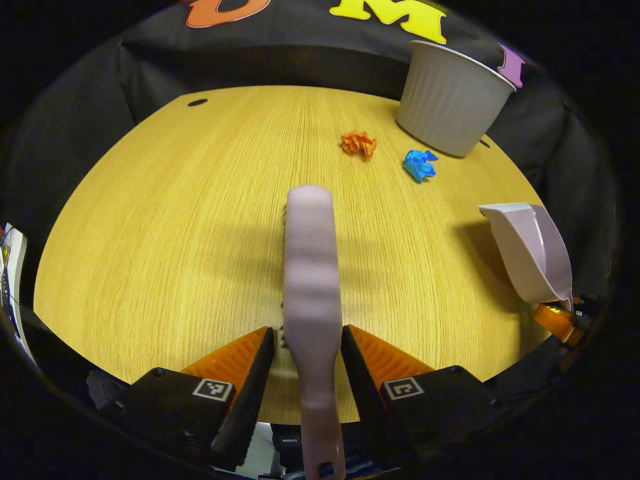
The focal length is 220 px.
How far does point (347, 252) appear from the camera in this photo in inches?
7.34

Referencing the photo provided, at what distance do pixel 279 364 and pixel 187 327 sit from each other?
0.265 feet

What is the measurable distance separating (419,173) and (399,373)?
25.3 cm

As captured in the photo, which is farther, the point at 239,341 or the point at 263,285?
the point at 263,285

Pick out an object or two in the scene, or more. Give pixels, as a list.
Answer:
- broom (310, 267)

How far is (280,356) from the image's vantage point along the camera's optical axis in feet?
0.44

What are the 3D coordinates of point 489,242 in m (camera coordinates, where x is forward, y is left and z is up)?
(0.223, -0.234, -0.003)

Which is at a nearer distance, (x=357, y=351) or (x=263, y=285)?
(x=357, y=351)

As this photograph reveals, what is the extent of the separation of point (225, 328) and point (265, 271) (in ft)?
0.21

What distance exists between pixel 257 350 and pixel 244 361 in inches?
0.54

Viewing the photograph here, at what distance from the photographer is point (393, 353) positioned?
3.88 inches

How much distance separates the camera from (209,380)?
0.209 feet

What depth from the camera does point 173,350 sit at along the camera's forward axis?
0.12 meters

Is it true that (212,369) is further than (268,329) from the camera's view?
No

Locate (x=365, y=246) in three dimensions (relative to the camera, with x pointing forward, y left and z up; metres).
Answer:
(0.192, -0.042, -0.007)

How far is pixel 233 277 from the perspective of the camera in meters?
0.16

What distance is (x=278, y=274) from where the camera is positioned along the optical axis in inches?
6.63

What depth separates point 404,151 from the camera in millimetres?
293
